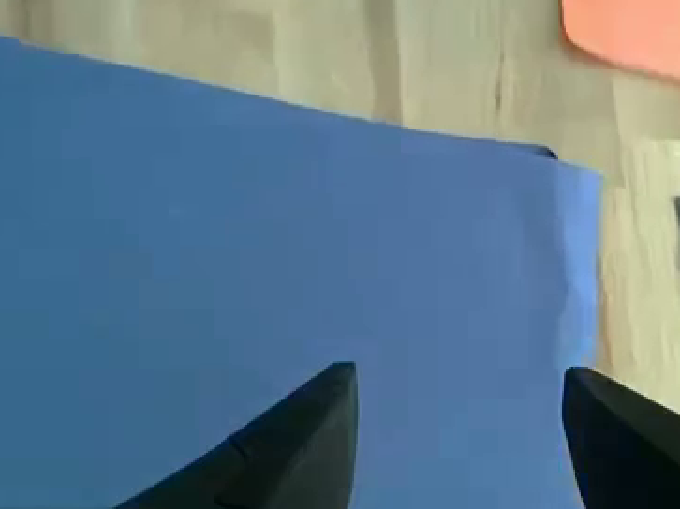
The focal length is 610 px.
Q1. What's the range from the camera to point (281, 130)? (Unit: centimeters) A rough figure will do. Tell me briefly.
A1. From the lens, point (281, 130) is about 21 cm away.

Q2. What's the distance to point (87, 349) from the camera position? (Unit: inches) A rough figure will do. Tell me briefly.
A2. In camera coordinates, point (87, 349) has a depth of 7 in.

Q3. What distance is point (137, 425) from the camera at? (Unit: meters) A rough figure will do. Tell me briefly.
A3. Measured from the camera, point (137, 425) is 0.18 m away.

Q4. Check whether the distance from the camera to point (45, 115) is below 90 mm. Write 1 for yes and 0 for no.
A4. 0

